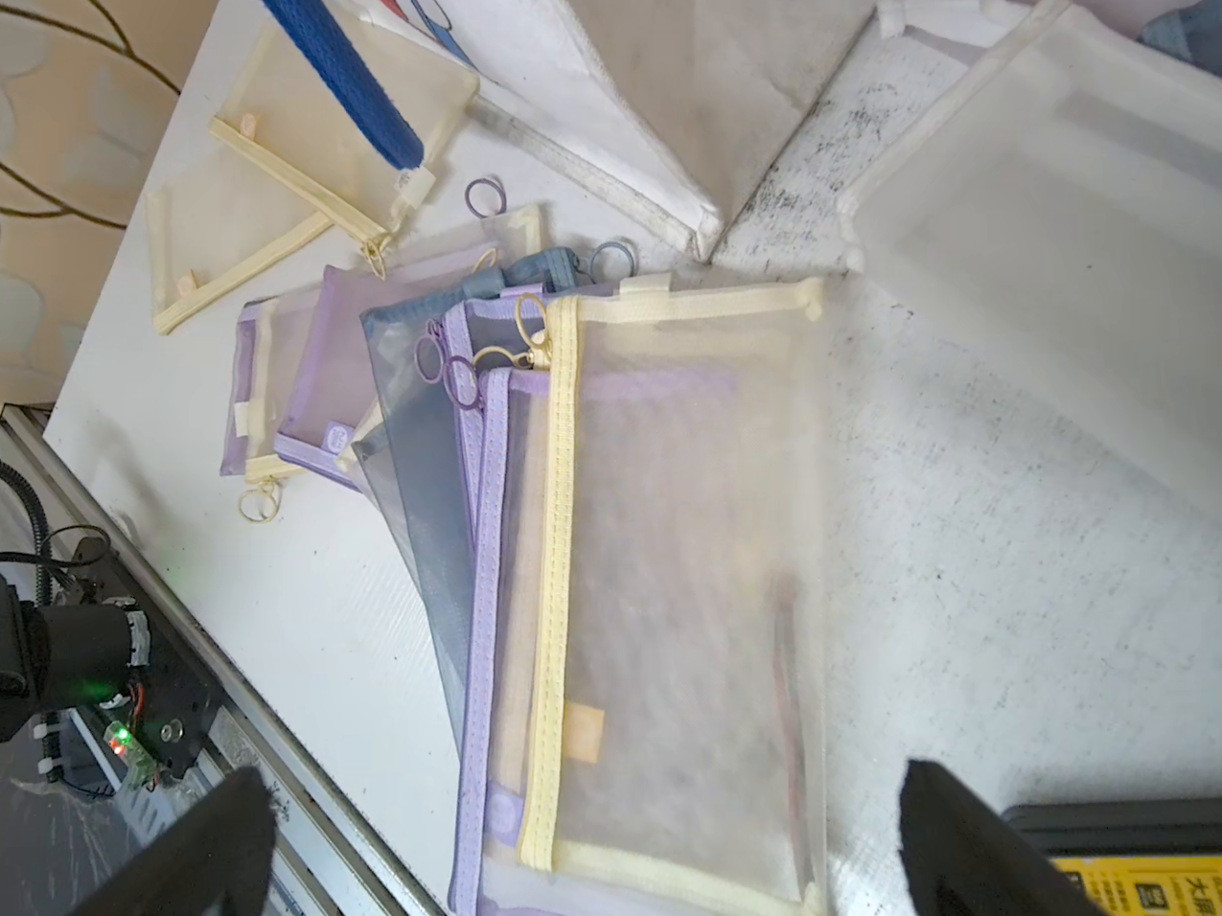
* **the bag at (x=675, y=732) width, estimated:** 12.4 cm
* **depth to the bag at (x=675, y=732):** 28.6 cm
